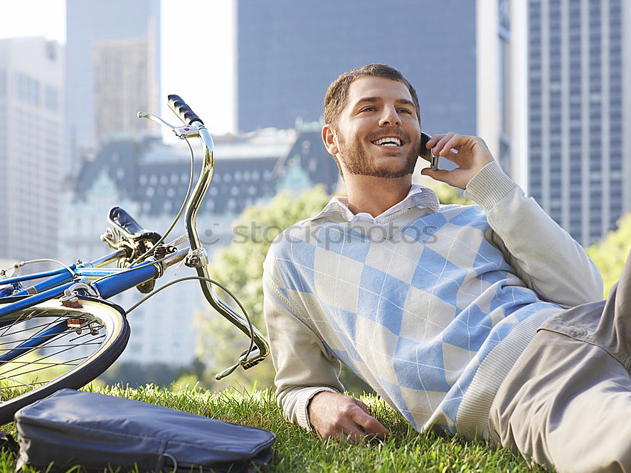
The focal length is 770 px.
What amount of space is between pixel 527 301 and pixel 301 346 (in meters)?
0.79

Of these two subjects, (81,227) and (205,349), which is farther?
(81,227)

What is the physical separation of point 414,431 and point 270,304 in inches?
26.1

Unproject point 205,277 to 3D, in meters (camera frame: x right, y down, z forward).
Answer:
(-0.36, 0.14, 2.54)

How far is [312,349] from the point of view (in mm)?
2699

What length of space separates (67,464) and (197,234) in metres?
0.94

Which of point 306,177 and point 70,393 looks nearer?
point 70,393

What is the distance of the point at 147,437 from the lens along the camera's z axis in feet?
6.01

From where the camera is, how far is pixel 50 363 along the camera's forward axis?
7.33 ft

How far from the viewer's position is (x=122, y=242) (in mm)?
2789

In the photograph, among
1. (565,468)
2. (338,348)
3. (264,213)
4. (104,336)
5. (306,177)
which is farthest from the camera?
(306,177)

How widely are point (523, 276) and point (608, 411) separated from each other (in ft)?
2.69

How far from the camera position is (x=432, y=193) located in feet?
8.91

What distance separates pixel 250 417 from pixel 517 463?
3.45 feet

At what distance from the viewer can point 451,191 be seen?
16.2 metres

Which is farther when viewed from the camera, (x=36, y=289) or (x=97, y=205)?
(x=97, y=205)

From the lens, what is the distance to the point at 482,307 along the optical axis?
2.36 meters

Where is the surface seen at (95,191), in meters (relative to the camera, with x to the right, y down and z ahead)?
(-20.97, -4.28, 73.11)

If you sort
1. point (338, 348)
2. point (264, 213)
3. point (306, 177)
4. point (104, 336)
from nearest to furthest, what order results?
point (104, 336) < point (338, 348) < point (264, 213) < point (306, 177)

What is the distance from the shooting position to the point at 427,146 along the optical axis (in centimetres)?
274

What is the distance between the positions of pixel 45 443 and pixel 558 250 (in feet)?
5.18

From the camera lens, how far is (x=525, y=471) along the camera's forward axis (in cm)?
194

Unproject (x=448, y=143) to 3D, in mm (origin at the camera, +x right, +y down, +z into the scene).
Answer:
(450, -315, 2587)
